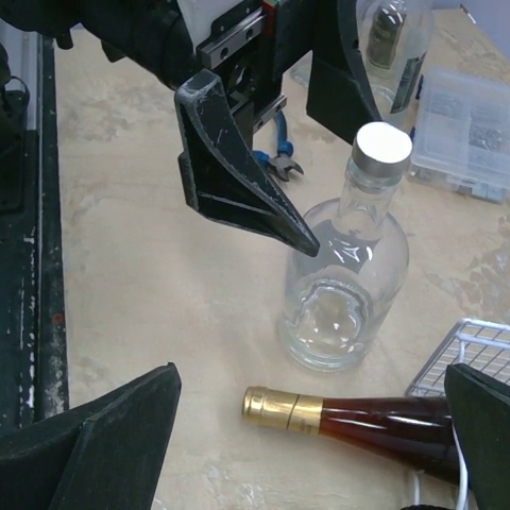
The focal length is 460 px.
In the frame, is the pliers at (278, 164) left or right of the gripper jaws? Left
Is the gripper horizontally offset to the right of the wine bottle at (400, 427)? No
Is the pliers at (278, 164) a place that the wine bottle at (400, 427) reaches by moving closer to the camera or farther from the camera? Farther
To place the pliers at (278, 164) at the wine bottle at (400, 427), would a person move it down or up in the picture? Down
